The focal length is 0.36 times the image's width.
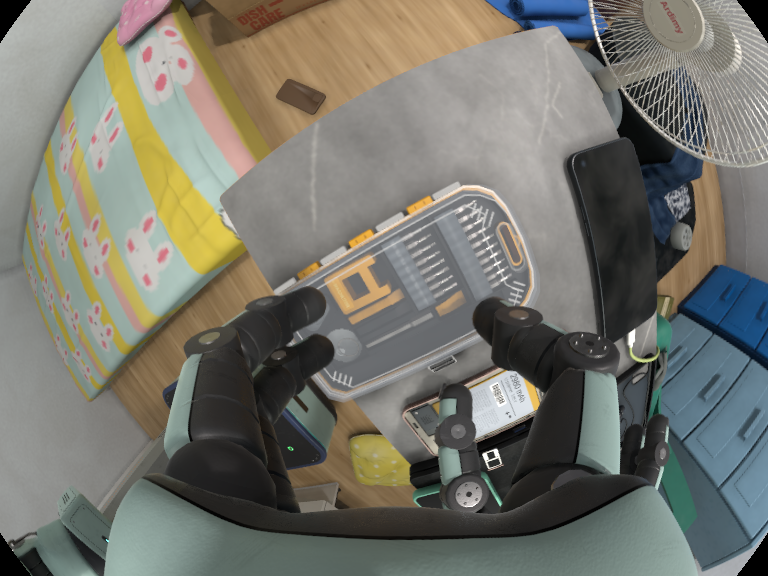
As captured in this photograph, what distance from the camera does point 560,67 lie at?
0.410 ft

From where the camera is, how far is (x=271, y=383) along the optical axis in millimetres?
114

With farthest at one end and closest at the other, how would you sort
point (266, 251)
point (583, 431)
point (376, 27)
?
point (376, 27) → point (266, 251) → point (583, 431)

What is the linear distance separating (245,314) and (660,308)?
1.417m

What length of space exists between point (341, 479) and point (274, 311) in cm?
143.9

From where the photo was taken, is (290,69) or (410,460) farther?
(290,69)

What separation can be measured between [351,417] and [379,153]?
3.448 ft

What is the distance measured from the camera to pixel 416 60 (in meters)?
0.614

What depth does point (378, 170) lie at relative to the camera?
161 millimetres

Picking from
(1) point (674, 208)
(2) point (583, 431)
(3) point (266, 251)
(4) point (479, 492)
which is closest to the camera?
(2) point (583, 431)

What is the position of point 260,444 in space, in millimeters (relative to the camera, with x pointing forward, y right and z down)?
(53, -29, 37)

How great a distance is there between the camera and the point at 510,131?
14.7 centimetres

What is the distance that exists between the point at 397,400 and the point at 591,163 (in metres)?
0.236

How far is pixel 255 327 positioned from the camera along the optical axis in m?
0.105

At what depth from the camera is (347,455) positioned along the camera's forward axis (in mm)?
1092

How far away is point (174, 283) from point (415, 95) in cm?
71.8

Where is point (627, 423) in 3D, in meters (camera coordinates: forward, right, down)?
(0.221, 0.311, 0.173)

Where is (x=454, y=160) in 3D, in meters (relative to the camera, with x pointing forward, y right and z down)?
(0.156, 0.044, -0.080)

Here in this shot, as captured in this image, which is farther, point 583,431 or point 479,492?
point 479,492

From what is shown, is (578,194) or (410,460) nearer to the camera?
(578,194)

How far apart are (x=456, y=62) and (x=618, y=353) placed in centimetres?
18.7

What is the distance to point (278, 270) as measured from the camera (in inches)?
7.26

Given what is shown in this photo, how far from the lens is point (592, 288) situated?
175 millimetres
